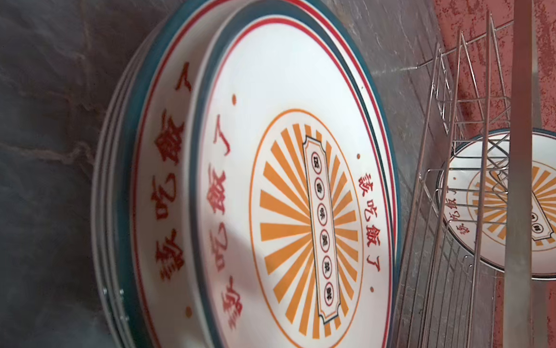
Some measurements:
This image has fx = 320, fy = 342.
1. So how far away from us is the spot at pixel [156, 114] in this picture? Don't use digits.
ten centimetres
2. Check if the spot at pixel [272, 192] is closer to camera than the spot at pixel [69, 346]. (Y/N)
N
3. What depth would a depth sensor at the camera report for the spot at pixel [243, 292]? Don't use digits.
eleven centimetres
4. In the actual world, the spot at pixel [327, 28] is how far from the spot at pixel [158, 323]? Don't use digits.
fifteen centimetres
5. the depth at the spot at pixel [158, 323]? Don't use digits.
nine centimetres
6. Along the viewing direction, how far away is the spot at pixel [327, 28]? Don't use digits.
eighteen centimetres
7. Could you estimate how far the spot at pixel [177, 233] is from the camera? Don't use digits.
nine centimetres
